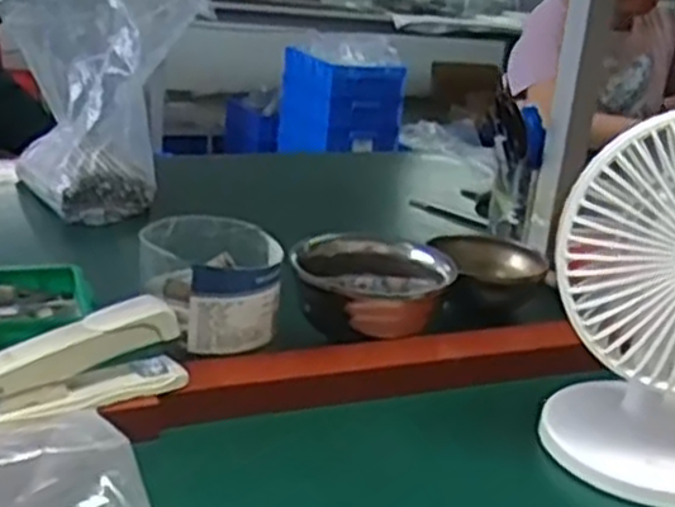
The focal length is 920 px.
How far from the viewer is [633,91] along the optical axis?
186.7 centimetres

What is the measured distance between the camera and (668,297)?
0.53 metres

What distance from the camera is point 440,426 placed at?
603mm

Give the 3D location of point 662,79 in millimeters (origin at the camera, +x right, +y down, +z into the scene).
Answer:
(673, -360, 1882)

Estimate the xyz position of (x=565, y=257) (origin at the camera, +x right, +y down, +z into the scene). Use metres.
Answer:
(0.134, 0.003, 0.535)

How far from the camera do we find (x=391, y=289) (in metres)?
0.73

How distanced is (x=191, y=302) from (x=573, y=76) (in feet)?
1.59

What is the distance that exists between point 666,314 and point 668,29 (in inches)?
59.52

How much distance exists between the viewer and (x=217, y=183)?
143.9 cm

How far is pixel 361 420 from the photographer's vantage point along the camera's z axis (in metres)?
0.60

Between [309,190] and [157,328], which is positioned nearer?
[157,328]

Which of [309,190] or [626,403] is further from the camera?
[309,190]

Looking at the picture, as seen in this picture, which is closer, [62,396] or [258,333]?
[62,396]

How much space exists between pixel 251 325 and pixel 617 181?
10.44 inches

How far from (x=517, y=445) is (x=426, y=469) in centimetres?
7.1

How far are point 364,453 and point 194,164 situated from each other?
0.93 m

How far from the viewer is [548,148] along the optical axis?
3.072 feet

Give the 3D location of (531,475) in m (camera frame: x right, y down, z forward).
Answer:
(0.123, 0.141, 0.580)

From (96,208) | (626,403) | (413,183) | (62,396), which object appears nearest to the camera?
(62,396)

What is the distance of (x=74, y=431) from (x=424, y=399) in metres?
0.26

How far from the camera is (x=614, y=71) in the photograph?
1.84 m

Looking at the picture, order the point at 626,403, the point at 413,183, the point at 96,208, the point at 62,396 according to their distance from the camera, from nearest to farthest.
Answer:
the point at 62,396, the point at 626,403, the point at 96,208, the point at 413,183

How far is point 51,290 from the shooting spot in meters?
0.68
